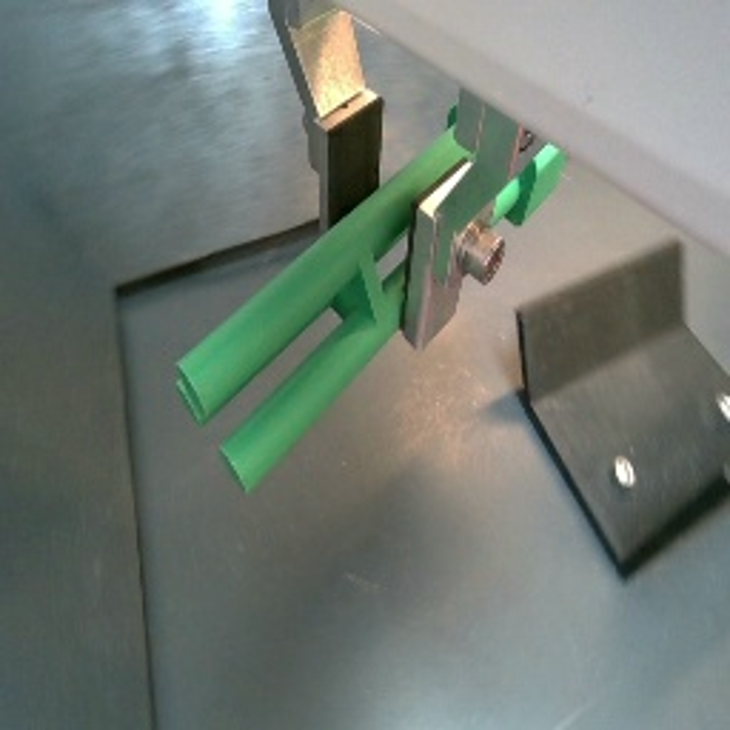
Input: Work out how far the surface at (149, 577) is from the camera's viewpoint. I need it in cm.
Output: 20.2
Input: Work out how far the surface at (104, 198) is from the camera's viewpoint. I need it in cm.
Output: 26.3
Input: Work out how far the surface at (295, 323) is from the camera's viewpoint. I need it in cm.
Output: 11.9
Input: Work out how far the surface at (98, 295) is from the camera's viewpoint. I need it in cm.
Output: 25.6
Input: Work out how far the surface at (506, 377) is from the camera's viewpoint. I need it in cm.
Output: 26.1
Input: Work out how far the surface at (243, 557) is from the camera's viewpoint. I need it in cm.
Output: 20.8
